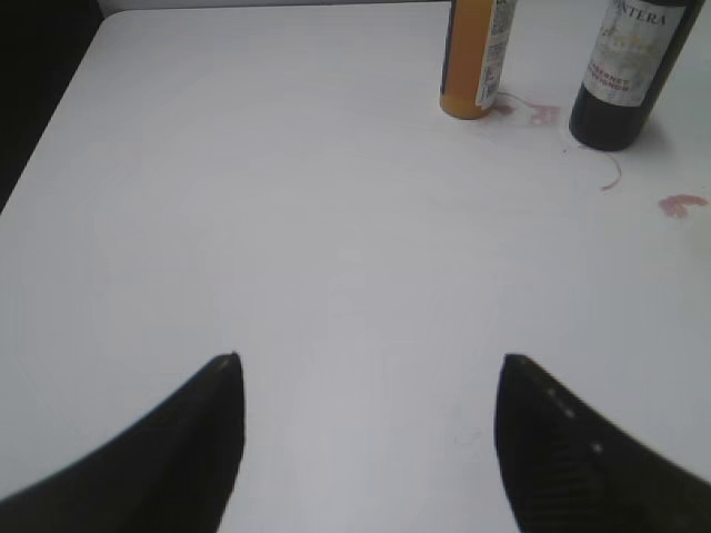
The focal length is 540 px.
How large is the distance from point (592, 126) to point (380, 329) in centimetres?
25.4

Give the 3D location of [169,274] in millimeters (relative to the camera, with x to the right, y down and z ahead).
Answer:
(-139, 18, 401)

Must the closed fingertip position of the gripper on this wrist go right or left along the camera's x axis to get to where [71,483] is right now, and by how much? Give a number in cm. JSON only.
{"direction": "left", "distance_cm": 3.9}

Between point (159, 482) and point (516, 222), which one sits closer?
point (159, 482)

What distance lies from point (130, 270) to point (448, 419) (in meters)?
0.25

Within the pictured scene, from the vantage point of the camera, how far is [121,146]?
0.49 m

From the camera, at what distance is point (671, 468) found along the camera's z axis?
7.7cm

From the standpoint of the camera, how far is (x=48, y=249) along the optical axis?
1.371 ft

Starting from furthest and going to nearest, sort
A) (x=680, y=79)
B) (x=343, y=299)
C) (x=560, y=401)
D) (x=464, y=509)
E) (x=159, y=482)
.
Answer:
(x=680, y=79) → (x=343, y=299) → (x=464, y=509) → (x=560, y=401) → (x=159, y=482)

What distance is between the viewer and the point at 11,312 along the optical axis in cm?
38.3

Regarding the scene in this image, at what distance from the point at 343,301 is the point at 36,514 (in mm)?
320

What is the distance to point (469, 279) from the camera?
390mm

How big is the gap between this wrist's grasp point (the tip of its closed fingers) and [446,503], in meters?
0.21

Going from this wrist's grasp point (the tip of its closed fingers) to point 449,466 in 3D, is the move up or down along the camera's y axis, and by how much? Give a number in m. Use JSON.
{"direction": "down", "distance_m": 0.090}

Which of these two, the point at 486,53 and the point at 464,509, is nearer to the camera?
the point at 464,509

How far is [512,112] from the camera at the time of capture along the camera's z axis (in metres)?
0.50

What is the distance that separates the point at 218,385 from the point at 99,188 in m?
0.41

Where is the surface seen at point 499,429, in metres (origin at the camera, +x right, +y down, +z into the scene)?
(0.030, 0.038, 0.117)

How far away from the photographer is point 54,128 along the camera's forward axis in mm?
509

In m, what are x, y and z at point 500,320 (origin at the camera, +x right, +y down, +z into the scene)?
(0.096, 0.047, 0.368)

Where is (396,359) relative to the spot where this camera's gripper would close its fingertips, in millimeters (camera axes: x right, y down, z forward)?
(22, 38, 233)

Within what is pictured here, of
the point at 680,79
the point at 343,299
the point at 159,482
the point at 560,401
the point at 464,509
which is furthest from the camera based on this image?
the point at 680,79

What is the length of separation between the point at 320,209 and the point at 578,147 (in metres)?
0.23

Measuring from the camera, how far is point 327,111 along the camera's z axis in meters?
0.52

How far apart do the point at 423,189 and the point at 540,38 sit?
25.8 cm

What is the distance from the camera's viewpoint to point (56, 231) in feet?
1.41

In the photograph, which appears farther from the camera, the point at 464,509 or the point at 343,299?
the point at 343,299
